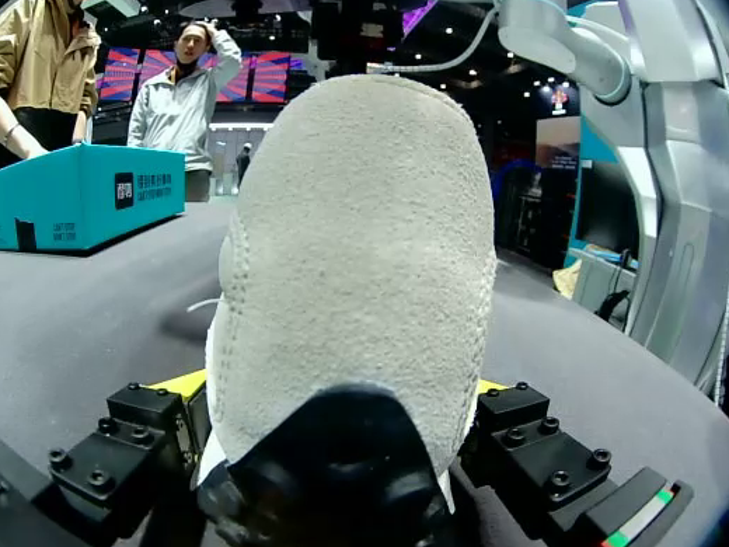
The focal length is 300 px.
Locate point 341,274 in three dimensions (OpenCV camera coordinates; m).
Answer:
(-0.004, 0.000, 0.056)

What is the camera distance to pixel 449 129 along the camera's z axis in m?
0.063

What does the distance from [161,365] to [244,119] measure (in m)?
6.042

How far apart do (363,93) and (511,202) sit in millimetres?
5248

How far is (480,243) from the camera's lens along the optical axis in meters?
0.063

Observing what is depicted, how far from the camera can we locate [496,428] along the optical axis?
0.066 meters

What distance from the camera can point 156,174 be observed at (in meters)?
0.420

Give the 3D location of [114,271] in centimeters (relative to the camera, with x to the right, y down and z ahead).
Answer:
(-26.6, -0.1, 23.5)

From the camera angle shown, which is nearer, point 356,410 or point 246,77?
point 356,410

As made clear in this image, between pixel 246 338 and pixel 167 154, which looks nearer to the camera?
pixel 246 338

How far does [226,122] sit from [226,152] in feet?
1.981

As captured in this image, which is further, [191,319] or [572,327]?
[572,327]

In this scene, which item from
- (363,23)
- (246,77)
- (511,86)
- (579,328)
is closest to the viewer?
(363,23)

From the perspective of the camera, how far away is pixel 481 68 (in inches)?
160.16

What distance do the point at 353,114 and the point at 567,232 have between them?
4406 mm

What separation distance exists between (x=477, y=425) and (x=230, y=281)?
77 mm

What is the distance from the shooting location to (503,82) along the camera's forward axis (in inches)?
157.17

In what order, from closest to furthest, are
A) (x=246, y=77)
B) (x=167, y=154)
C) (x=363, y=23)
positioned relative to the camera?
(x=363, y=23) → (x=167, y=154) → (x=246, y=77)

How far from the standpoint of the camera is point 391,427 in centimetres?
5.1

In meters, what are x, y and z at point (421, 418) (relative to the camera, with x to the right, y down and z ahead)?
(0.012, 0.029, 0.055)

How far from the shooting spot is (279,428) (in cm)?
5.0

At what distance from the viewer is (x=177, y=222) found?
49.2 centimetres

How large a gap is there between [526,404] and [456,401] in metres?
0.030
